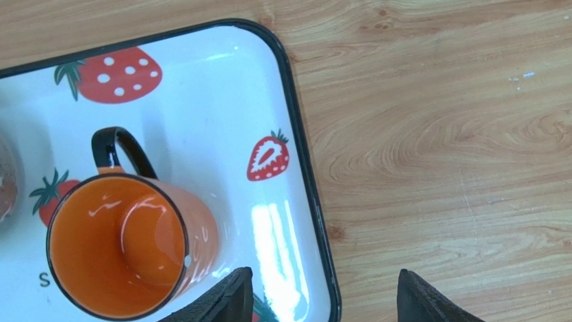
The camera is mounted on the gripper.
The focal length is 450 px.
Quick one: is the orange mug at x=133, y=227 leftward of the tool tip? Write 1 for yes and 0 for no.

1

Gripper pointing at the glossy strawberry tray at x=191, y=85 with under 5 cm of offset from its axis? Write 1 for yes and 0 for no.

0

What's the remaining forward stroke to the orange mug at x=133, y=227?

Approx. 5 in

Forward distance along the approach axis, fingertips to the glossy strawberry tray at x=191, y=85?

Approx. 9 in

